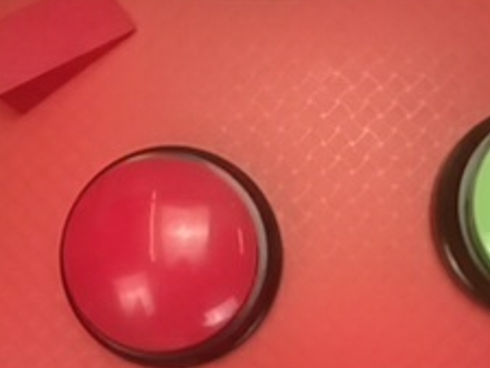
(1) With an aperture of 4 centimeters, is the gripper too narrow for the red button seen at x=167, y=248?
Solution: yes
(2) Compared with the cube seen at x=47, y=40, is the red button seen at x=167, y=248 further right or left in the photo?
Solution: right
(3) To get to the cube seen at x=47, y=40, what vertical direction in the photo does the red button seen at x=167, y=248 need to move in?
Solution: up
